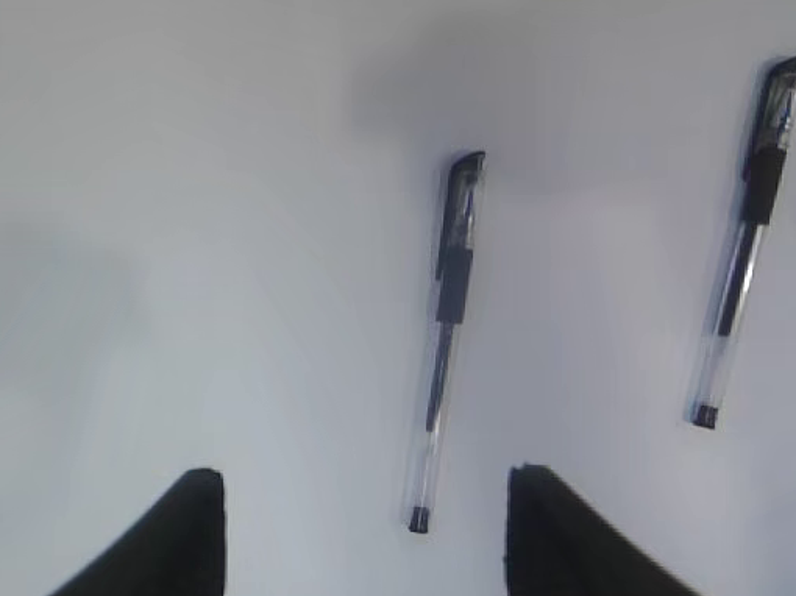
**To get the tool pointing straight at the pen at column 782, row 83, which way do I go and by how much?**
Right 16.4 cm, up 5.0 cm.

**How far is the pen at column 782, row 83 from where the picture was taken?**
30.2 cm.

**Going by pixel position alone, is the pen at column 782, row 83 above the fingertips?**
Yes.

